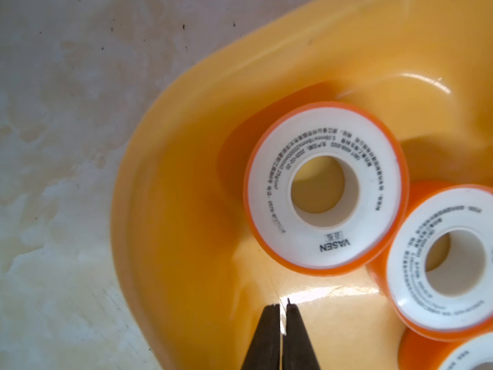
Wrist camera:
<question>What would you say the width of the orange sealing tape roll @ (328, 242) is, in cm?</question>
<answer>7.0cm.</answer>
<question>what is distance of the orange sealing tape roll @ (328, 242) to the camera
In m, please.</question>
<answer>0.105m.</answer>
